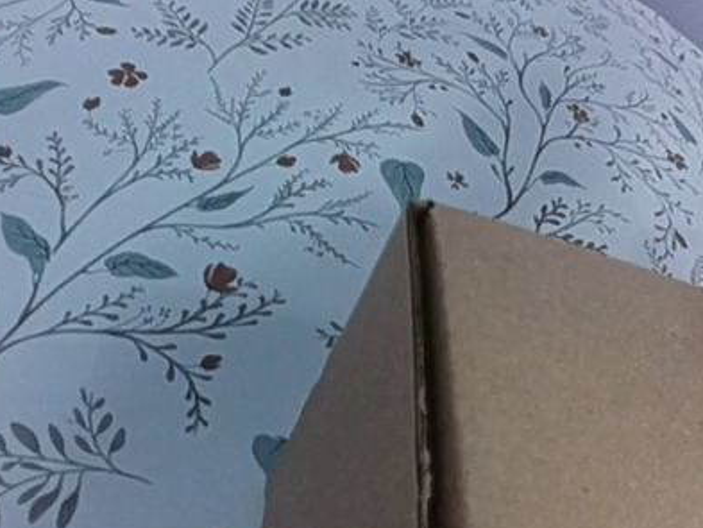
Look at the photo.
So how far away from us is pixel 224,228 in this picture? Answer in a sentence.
Along the camera's viewing axis, pixel 224,228 is 20.5 cm out.
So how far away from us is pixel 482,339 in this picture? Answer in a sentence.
Along the camera's viewing axis, pixel 482,339 is 7.0 cm out.
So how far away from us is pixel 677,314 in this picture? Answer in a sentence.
Along the camera's viewing axis, pixel 677,314 is 8.6 cm out.
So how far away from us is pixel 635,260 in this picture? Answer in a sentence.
Along the camera's viewing axis, pixel 635,260 is 26.6 cm out.
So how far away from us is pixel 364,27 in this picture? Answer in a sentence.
Along the camera's viewing axis, pixel 364,27 is 31.3 cm out.
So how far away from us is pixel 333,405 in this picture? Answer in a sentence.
Along the camera's viewing axis, pixel 333,405 is 10.2 cm out.
